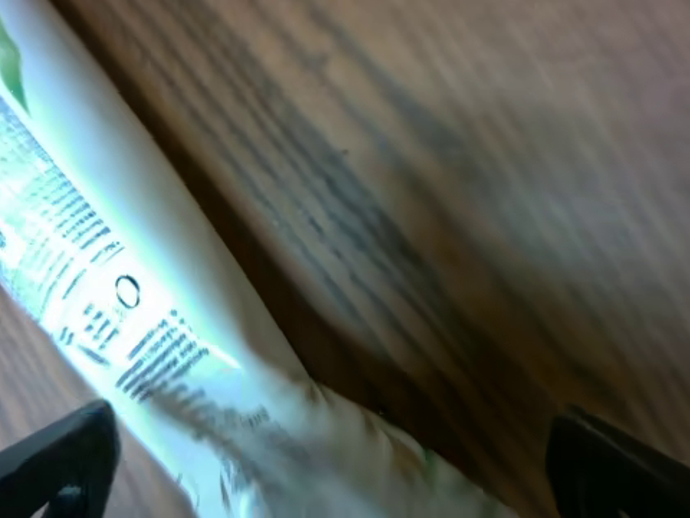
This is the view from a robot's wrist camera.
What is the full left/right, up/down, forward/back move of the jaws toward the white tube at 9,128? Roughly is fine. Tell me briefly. I'd say 7 centimeters to the left, 5 centimeters up and 3 centimeters forward.
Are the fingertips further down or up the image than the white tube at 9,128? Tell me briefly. In the image, the fingertips appear further down.
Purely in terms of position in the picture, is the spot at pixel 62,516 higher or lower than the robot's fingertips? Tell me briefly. The spot at pixel 62,516 is lower in the picture.
